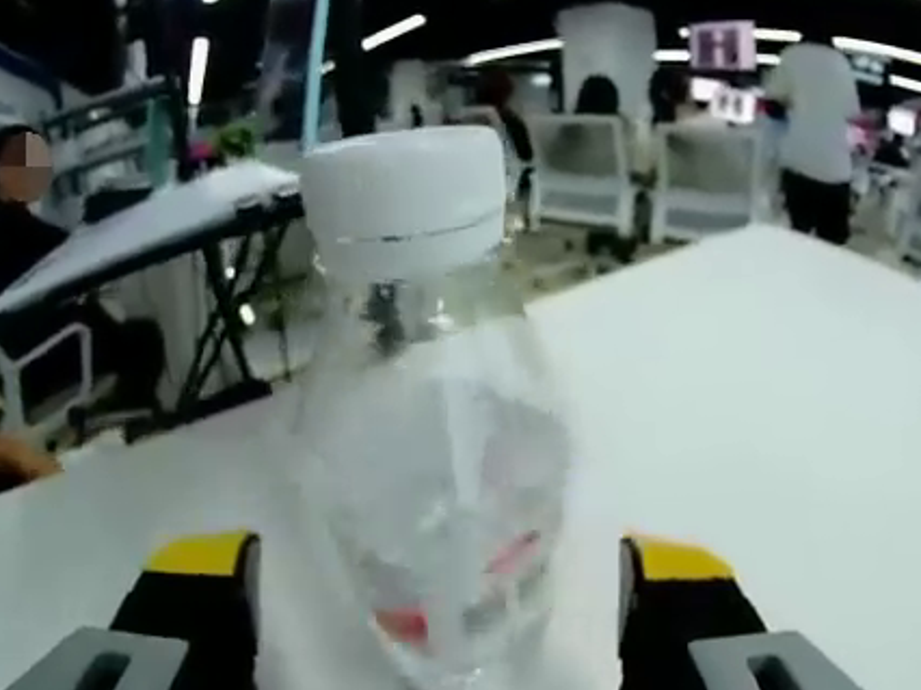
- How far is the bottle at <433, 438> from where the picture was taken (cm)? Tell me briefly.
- The z-distance from the camera to the bottle at <433, 438> is 7.5 cm.
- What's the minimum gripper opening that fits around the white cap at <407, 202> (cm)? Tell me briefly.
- The breadth of the white cap at <407, 202> is about 2.1 cm.
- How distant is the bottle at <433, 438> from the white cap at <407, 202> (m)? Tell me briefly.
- The white cap at <407, 202> and the bottle at <433, 438> are 0.038 m apart.
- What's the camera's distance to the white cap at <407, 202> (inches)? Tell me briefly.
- The depth of the white cap at <407, 202> is 2.5 in.
